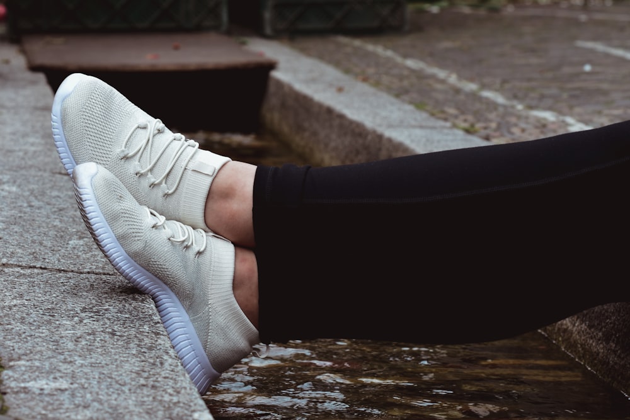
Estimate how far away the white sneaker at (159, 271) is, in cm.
171.7
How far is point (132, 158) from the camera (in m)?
1.771
